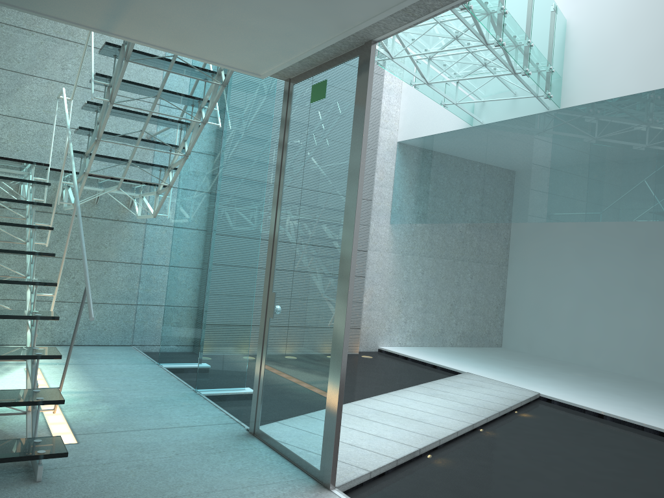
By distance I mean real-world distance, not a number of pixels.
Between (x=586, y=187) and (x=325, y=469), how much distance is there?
12.1 ft

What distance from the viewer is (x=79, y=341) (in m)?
5.40

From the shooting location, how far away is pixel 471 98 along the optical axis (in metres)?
6.29

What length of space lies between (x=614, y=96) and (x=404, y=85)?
9.90 feet

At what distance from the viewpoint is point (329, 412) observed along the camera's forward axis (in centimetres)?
262

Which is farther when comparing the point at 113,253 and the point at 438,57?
the point at 113,253

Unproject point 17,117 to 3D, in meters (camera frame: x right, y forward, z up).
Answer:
(-2.81, 5.13, 1.00)

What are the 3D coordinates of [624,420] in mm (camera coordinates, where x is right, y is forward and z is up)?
(2327, 4568, -1522)

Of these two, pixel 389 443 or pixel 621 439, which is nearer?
pixel 389 443

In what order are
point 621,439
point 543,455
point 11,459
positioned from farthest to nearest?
point 621,439, point 543,455, point 11,459

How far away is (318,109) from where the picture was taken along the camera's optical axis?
9.92 ft

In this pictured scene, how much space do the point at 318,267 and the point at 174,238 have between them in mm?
2409

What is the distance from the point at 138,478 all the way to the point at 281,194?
1.60 metres

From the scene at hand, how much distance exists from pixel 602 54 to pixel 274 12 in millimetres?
3858

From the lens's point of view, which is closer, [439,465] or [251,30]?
[251,30]

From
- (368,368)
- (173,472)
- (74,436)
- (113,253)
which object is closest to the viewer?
(173,472)

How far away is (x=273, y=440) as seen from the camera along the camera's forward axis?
9.94 ft

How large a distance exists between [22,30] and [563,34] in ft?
16.3

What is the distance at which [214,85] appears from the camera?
398 centimetres

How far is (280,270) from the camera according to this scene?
3.18 m

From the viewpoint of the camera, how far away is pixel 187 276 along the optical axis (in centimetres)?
448

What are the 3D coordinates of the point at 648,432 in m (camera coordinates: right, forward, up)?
(2.42, 4.40, -1.56)

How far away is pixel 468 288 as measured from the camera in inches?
321
